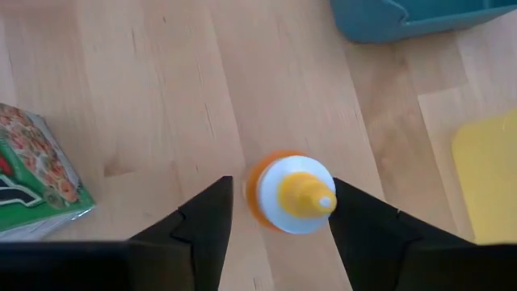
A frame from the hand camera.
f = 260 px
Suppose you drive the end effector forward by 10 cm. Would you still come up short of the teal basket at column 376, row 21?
no

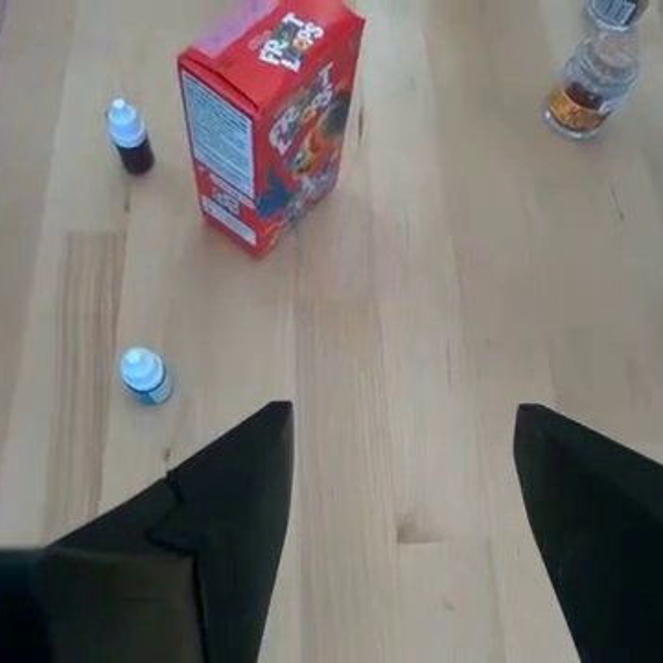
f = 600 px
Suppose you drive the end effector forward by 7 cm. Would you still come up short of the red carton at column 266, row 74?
yes

